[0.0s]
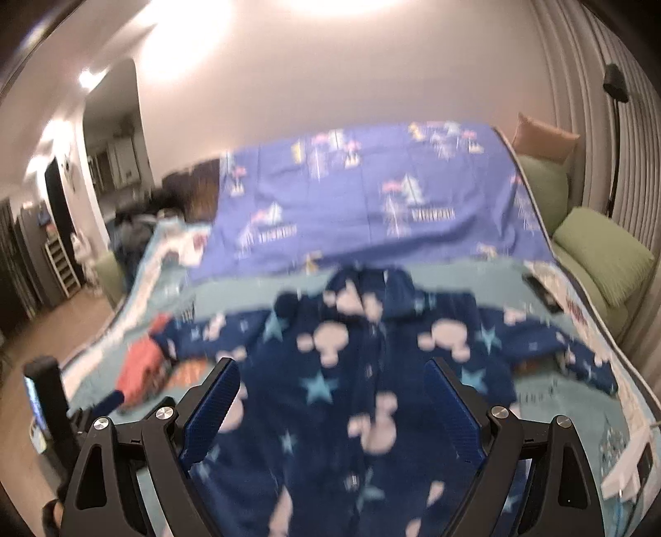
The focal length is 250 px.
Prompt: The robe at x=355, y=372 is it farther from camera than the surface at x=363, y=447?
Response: yes

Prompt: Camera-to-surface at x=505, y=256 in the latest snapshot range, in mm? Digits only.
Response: 670

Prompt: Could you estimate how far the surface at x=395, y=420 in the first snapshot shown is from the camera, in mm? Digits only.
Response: 273

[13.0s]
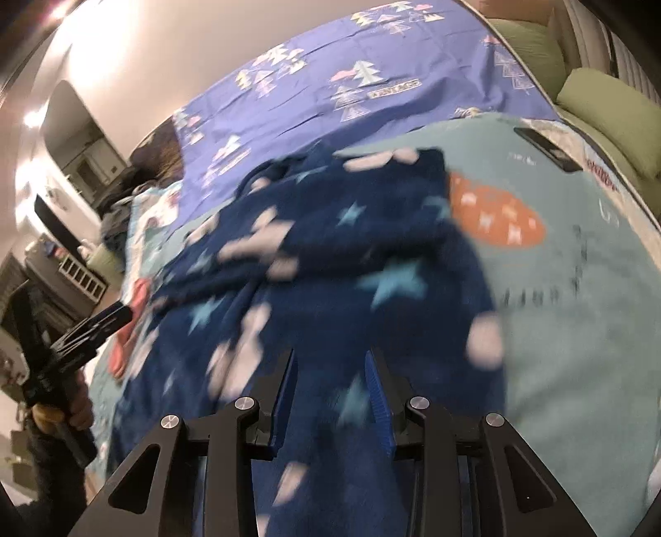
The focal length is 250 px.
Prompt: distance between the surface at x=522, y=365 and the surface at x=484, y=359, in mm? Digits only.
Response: 36

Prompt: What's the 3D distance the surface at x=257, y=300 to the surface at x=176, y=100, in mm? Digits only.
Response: 1532

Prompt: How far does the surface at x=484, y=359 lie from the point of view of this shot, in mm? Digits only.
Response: 122

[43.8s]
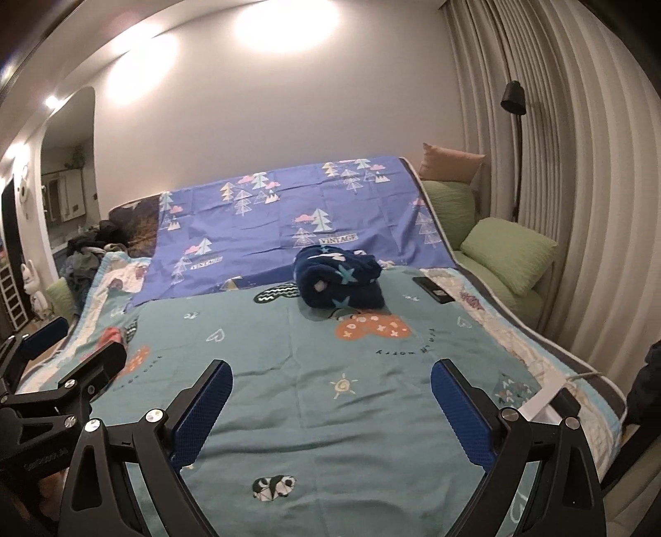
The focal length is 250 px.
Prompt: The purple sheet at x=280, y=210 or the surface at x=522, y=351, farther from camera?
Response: purple sheet at x=280, y=210

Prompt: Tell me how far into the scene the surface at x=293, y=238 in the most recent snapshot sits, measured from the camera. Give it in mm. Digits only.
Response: 1089

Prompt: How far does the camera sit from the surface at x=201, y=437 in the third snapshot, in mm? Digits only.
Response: 72

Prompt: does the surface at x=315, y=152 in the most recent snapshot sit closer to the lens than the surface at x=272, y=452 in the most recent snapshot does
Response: no

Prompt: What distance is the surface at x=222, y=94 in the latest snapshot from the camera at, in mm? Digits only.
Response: 1113

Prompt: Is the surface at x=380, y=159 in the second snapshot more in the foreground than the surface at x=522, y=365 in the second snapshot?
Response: no

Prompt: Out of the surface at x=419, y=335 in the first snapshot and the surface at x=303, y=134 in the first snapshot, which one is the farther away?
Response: surface at x=303, y=134 in the first snapshot

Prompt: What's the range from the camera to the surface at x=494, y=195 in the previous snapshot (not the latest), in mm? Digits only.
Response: 226

